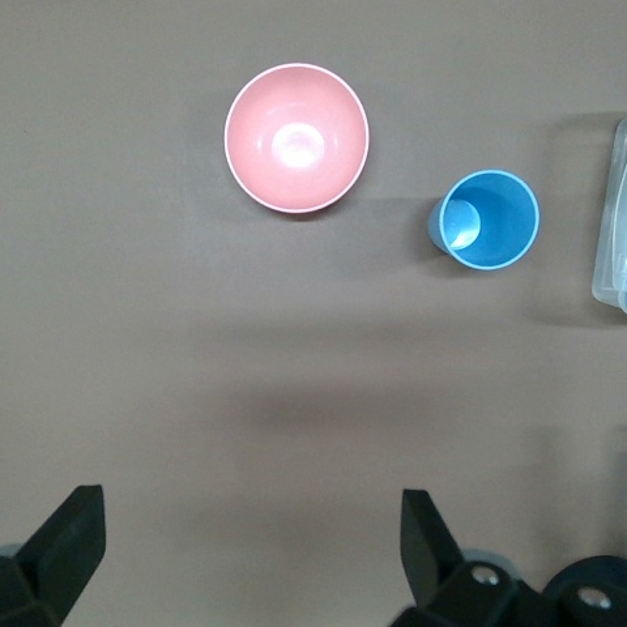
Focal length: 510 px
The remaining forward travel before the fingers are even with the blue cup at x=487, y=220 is 14.0 inches.
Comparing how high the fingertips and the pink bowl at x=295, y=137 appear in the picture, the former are lower.
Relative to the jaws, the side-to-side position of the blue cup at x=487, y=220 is 8.4 inches right.
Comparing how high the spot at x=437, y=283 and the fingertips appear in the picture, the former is higher.
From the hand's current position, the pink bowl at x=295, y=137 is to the right.
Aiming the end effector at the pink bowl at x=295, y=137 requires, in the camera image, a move up.
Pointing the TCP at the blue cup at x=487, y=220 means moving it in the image up.
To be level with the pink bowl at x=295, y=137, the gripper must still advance 14.7 inches.
